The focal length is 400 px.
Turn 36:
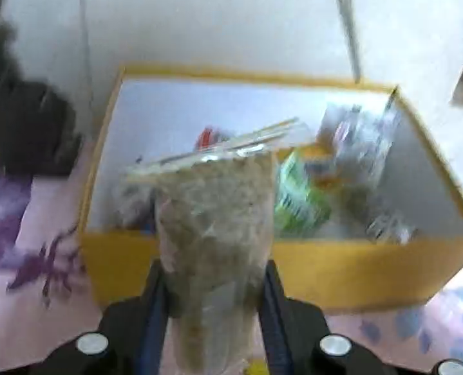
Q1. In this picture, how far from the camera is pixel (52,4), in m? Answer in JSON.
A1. {"value_m": 0.363}

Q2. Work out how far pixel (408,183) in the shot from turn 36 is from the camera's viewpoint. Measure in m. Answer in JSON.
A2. {"value_m": 0.404}

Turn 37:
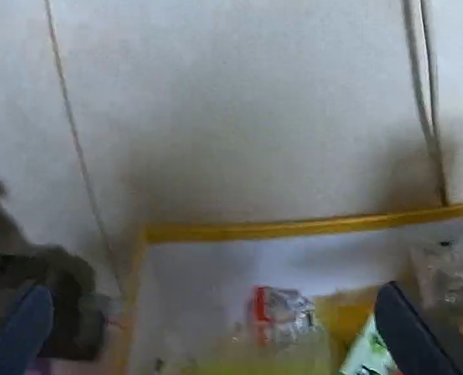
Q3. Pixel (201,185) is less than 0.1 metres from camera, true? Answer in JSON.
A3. {"value": false}

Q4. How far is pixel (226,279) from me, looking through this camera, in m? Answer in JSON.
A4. {"value_m": 0.351}

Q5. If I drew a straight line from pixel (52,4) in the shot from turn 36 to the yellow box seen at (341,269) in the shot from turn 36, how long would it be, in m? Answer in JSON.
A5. {"value_m": 0.384}

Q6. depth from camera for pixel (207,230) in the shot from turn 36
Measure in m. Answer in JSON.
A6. {"value_m": 0.088}

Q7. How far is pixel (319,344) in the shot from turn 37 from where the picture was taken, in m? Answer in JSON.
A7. {"value_m": 0.306}

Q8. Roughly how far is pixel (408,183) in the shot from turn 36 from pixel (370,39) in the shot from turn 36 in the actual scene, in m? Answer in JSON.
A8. {"value_m": 0.169}

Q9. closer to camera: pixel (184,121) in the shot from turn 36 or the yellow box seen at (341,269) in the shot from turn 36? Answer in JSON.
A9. {"value": "yellow box seen at (341,269) in the shot from turn 36"}

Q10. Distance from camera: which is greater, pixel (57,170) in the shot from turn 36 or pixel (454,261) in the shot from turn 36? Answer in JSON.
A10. {"value": "pixel (57,170) in the shot from turn 36"}

